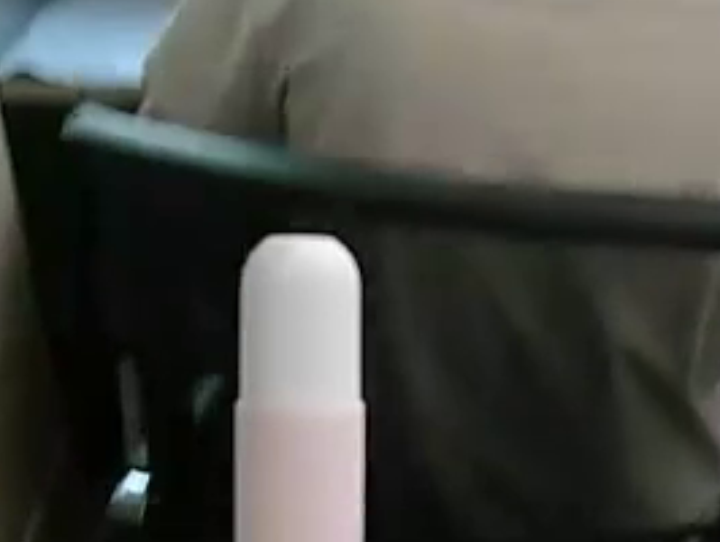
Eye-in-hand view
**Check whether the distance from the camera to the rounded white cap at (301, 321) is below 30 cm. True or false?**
True.

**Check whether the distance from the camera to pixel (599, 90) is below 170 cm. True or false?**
True.

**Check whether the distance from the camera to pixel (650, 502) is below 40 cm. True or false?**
False.

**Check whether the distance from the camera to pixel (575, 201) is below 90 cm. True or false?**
True.

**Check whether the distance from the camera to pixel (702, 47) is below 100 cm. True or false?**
True.

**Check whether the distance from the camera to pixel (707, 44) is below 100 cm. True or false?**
True.

